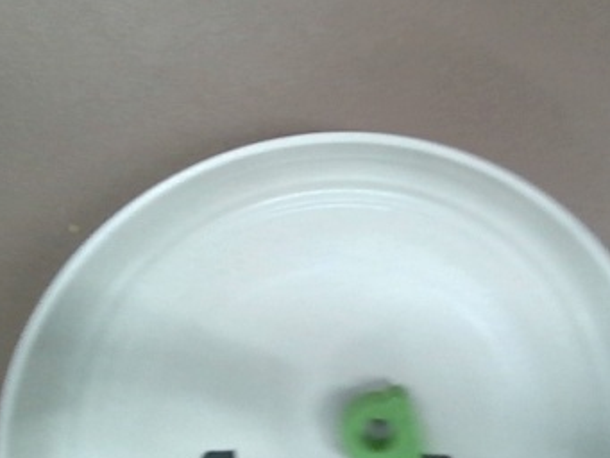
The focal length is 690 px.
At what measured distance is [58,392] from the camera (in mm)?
213

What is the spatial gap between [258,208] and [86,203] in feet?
0.184

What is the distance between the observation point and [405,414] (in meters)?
0.215

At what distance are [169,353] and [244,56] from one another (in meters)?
0.095

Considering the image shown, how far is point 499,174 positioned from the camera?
0.194m

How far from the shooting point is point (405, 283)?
8.42 inches

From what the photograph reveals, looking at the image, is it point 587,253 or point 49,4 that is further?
point 49,4

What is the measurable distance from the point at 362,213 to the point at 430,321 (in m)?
0.040

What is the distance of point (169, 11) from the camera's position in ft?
0.716

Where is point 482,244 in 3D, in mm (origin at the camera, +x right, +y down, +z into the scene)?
(54, 5, 206)

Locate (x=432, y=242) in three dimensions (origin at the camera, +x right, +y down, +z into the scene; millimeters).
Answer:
(39, 4, 209)

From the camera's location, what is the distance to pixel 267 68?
0.218m

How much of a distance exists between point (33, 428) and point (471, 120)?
0.533 ft

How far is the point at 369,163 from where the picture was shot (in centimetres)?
20.1

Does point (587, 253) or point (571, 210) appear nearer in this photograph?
point (587, 253)

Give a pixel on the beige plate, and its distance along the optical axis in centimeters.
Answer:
[516,276], 20.7 centimeters

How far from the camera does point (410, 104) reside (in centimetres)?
21.8
